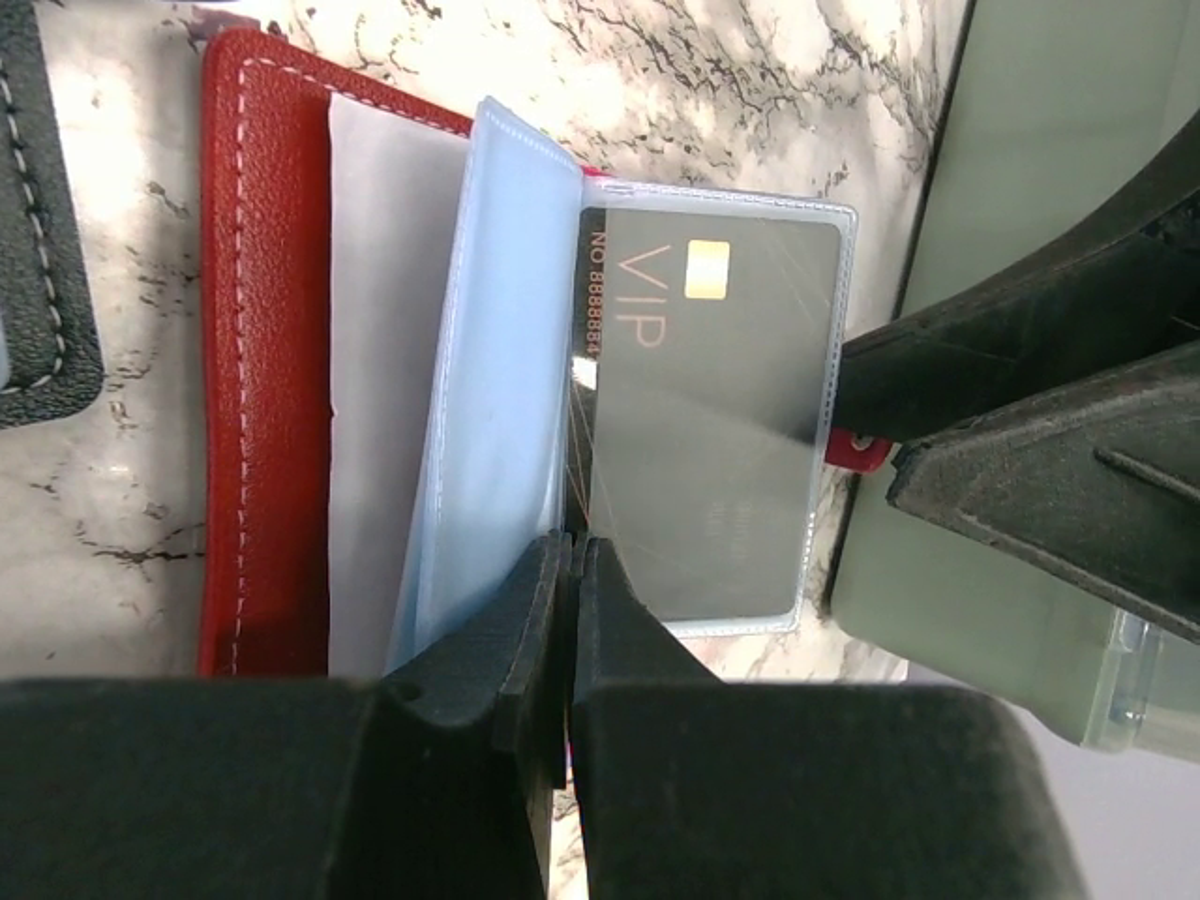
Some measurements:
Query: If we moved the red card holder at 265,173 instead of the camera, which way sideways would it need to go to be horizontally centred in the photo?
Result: Right
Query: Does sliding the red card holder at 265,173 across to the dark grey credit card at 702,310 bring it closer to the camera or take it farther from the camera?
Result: Farther
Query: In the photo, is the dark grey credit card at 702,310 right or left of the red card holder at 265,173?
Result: Right
